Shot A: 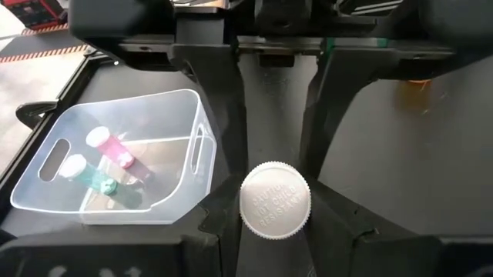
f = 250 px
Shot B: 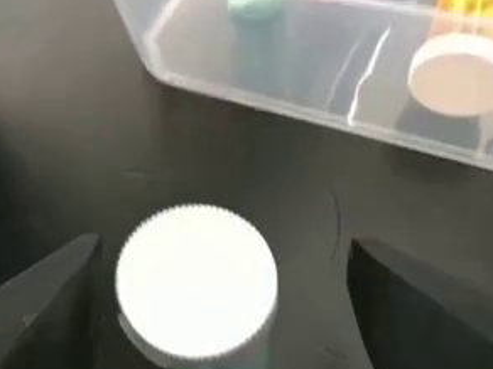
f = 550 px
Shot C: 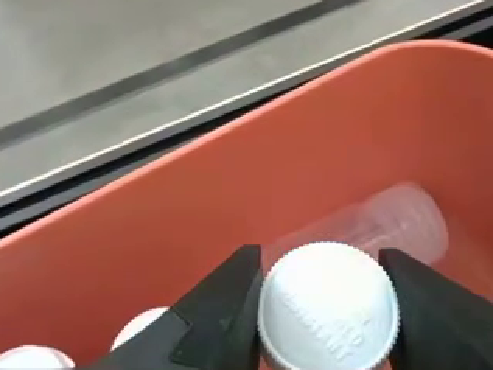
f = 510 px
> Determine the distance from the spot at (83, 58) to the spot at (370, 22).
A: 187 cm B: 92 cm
B
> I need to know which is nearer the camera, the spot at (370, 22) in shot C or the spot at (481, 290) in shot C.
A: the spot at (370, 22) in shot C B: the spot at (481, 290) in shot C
B
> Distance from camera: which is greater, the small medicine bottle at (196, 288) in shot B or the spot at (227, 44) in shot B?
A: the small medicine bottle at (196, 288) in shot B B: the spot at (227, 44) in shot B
B
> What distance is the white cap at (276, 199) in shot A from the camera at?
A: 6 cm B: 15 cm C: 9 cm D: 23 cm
C
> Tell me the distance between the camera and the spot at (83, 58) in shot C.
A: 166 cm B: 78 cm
A
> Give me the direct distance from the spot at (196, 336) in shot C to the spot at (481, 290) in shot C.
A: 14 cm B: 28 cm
A
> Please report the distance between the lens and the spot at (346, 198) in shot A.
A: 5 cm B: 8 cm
B
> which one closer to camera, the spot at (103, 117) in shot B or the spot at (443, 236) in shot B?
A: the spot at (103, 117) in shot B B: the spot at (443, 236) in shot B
B
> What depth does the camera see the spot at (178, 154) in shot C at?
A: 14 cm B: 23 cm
A
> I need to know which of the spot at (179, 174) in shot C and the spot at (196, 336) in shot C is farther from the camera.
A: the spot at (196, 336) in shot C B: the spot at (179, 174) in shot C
B
